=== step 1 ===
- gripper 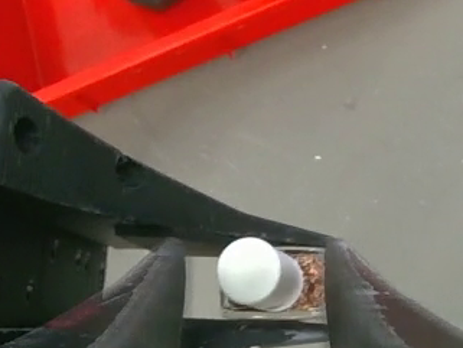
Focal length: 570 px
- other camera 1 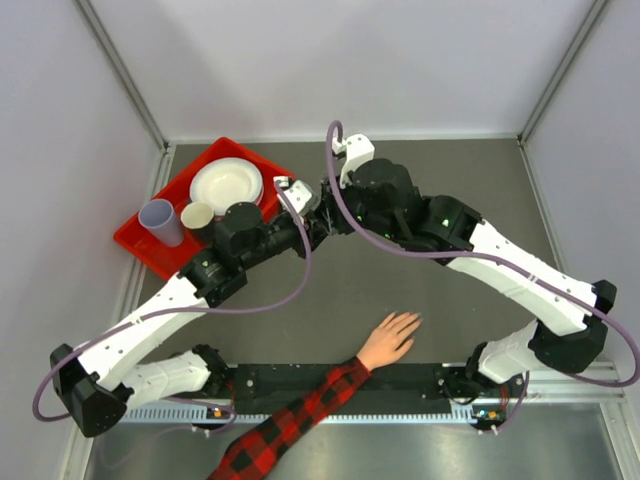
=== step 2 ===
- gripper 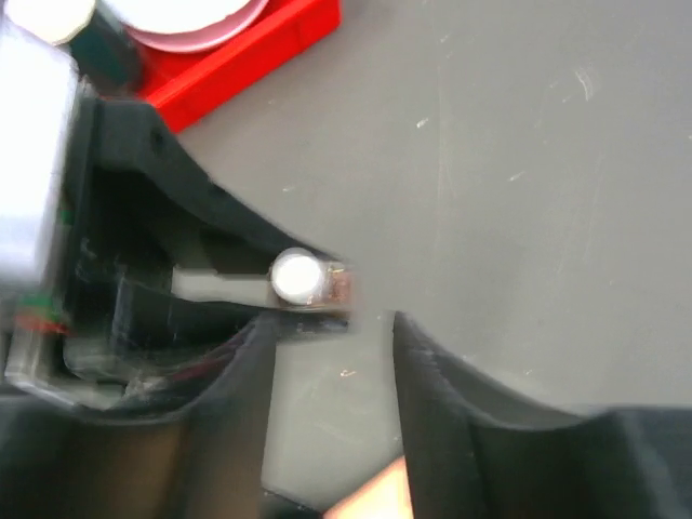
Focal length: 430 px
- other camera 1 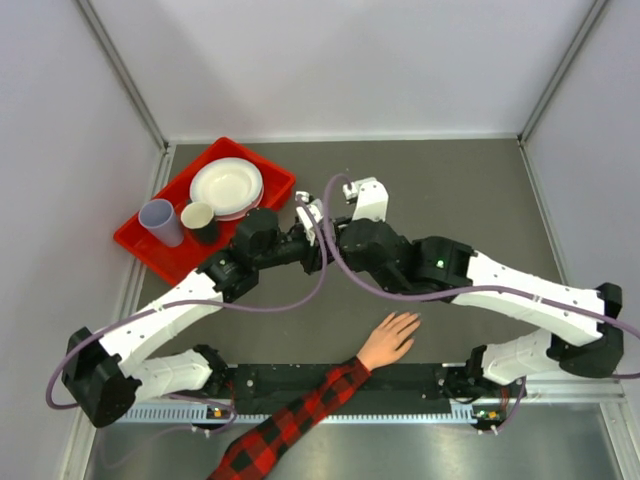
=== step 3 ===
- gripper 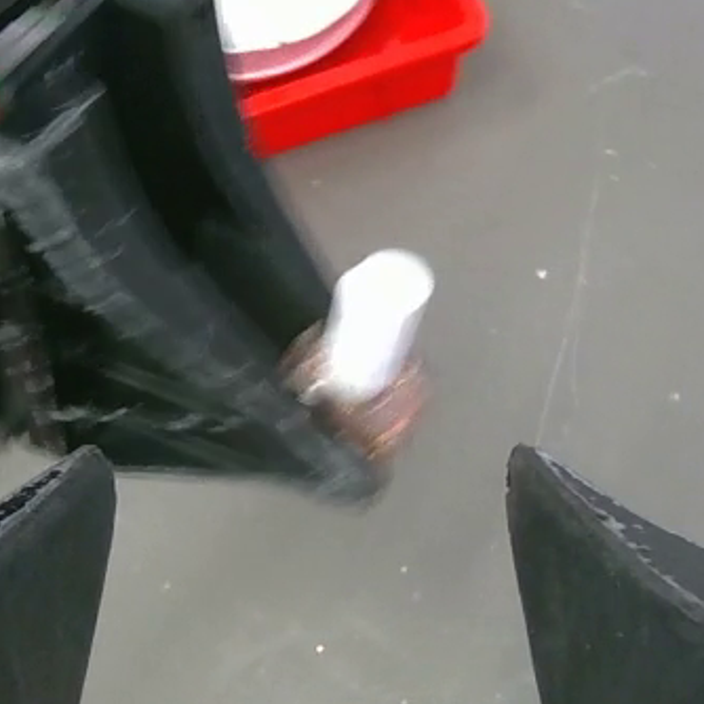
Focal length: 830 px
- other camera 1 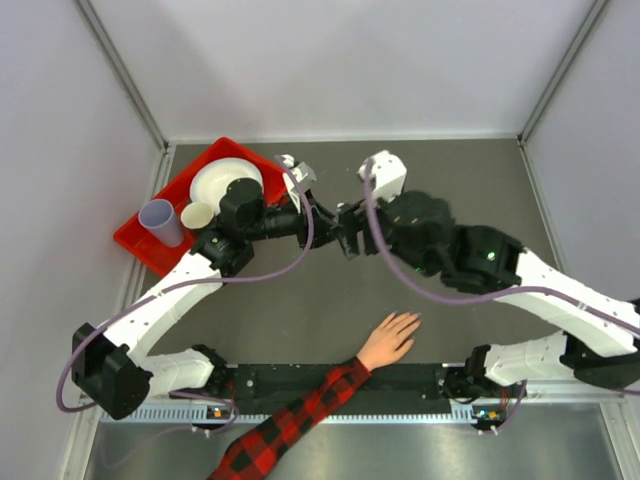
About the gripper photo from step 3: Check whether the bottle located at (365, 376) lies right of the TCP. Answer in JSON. {"result": true}
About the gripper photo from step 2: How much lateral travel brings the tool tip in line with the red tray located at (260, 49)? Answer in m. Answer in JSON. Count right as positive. {"right_m": -0.083}
